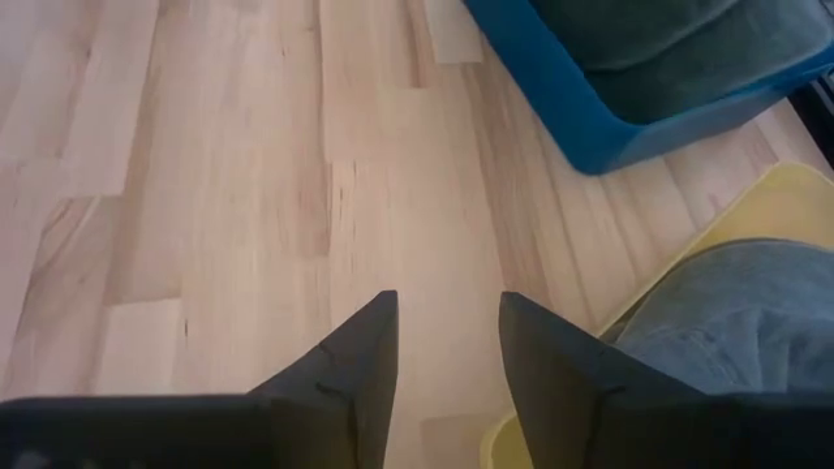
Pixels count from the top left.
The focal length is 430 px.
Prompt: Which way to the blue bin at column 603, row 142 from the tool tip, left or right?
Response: right

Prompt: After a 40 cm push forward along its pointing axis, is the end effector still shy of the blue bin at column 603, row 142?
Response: no

